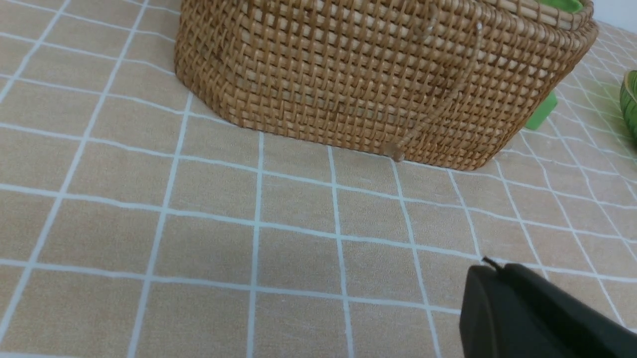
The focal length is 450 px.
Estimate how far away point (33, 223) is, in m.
0.200
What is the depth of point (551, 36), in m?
0.262
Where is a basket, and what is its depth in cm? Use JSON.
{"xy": [378, 74], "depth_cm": 26.1}
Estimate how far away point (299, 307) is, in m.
0.216
